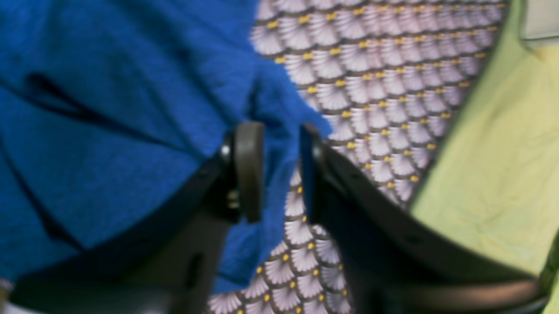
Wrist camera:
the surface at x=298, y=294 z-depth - 0.234m
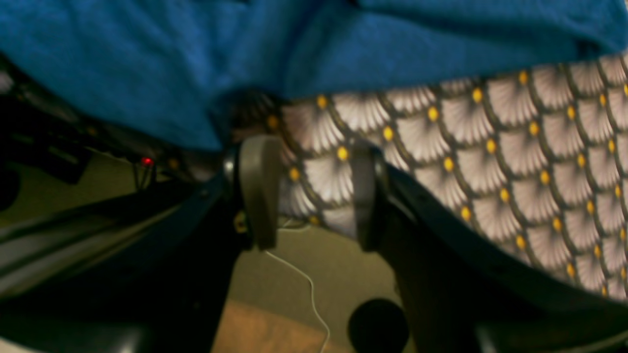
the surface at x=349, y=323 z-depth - 0.958m
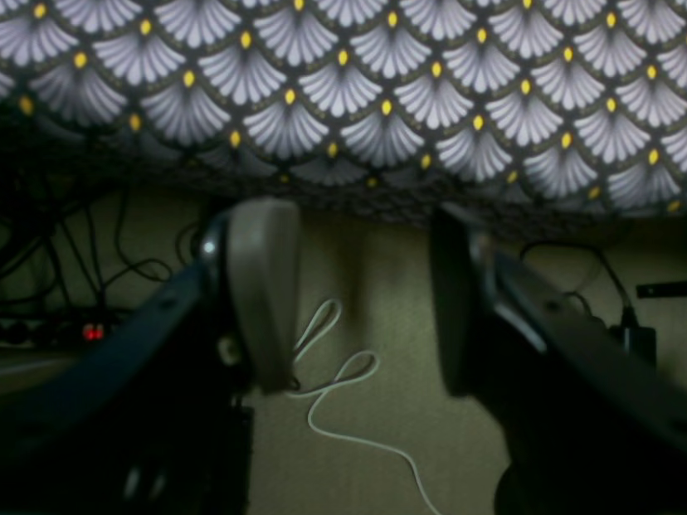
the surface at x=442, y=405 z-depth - 0.917m
